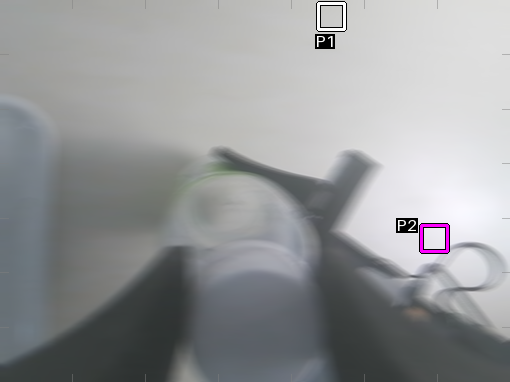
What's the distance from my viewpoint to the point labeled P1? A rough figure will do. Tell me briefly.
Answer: Looks like 386 mm.
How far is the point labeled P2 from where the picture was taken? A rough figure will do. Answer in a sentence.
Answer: The camera is 458 mm from the point labeled P2.
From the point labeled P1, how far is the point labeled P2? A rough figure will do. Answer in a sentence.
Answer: I'd say 275 mm.
